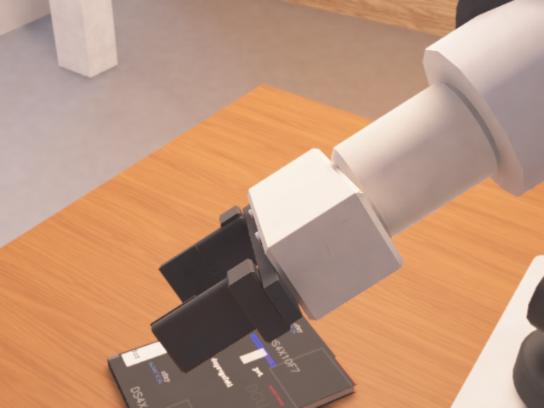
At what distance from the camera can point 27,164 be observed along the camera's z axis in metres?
2.314

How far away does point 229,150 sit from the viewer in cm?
104.4

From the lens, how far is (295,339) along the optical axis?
0.731m

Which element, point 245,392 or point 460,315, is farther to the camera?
point 460,315

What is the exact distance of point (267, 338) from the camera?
247 mm

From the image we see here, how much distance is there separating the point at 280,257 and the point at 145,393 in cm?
47.0

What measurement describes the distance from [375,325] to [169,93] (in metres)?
2.099

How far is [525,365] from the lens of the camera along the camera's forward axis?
26.85 inches

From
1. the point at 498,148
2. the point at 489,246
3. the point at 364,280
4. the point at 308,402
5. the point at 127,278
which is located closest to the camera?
the point at 364,280

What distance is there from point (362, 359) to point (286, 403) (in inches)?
4.03

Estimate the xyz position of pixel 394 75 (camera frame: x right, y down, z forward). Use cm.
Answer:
(49.0, -51.3, 292.8)

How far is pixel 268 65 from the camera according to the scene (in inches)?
116.66

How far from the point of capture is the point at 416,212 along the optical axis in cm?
27.4

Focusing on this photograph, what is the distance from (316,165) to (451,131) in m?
0.058

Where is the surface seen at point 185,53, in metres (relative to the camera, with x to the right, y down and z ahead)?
(-0.357, -0.624, 3.040)

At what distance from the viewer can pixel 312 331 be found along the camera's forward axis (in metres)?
0.741

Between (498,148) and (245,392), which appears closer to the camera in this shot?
(498,148)

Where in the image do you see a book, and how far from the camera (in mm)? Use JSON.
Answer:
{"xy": [237, 375], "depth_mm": 691}
